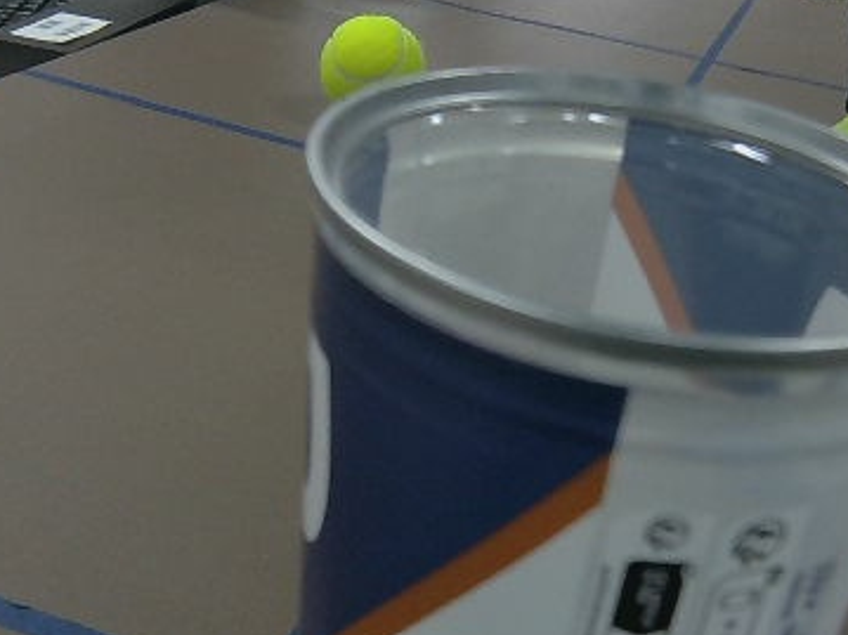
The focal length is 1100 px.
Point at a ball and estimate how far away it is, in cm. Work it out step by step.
Position in the image: (367, 48)
Edge pixels: (320, 66), (415, 35)
Apparent size = √((415 − 320)² + (66 − 35)²) = 100 px
Physical size ≈ 6.5 cm
Distance = focal length × physical size / apparent size = 1100 × 6.5 / 100 = 71.5 cm
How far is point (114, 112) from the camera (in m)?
0.692
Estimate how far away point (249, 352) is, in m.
0.477
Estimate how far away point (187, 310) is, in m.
0.501
